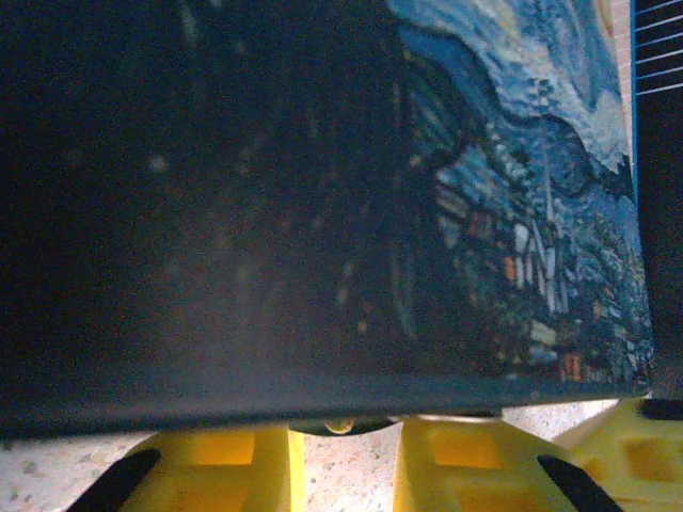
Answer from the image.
Let me know whether the surface at (646, 214) is farther from the camera than 30 cm. Reply YES or NO. -> YES
Could you estimate how far the surface at (667, 25) is from the camera (centimetres)? Round it. -> Looking through the camera, the surface at (667, 25) is about 48 cm away.
Given 20 cm, is the surface at (125, 449) nearer the camera than that? Reply YES or NO. -> YES
Estimate the distance between the camera and the surface at (657, 241). Give it in centimetres. Round it. -> The image puts the surface at (657, 241) at a depth of 52 cm.
Assess if the surface at (522, 464) is at a larger distance from the camera than the surface at (657, 33). Reply YES or NO. -> NO
I'd like the distance from the camera to the surface at (378, 466). Give it in centimetres. Round it. -> Relative to the camera, the surface at (378, 466) sits at a depth of 18 cm.
